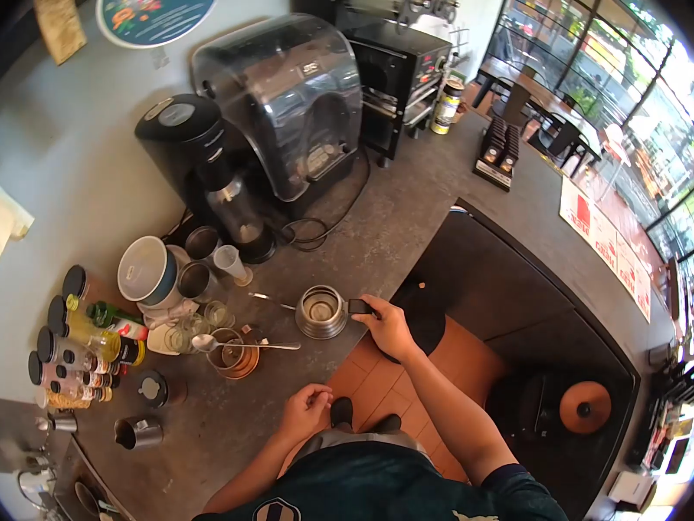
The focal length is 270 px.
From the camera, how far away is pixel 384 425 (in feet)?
3.841

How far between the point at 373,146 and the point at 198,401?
2.776ft

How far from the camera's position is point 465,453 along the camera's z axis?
0.974 ft

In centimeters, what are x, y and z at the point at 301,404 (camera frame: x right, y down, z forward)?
(-8.1, 25.6, 42.2)

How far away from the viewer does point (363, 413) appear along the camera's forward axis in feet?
3.923

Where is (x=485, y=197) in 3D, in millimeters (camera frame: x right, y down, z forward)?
(436, -200, 745)

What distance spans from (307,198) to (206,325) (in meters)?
0.401

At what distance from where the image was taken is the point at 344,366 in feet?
4.236

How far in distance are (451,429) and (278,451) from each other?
0.283 metres

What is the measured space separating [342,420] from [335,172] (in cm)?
114.0

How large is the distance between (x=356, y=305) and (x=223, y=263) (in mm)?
285

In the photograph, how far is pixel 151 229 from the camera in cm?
51.4

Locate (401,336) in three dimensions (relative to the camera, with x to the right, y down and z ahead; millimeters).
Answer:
(96, 132, 448)

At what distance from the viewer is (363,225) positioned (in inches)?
27.10

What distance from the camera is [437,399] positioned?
37.1 cm

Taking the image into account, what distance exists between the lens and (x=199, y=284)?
0.474 metres

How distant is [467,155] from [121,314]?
1.152 metres

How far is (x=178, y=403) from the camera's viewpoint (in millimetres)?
465
